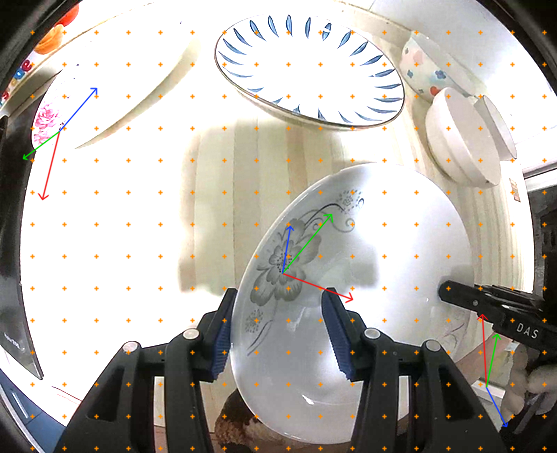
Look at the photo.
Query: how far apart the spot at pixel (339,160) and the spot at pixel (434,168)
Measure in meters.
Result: 0.136 m
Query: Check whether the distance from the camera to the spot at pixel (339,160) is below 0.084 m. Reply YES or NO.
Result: NO
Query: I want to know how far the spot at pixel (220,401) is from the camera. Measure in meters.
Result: 0.140 m
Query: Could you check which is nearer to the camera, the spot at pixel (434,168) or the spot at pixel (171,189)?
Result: The spot at pixel (171,189)
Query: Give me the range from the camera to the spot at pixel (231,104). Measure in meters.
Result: 0.163 m
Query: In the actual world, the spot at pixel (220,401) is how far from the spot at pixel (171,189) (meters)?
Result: 0.184 m
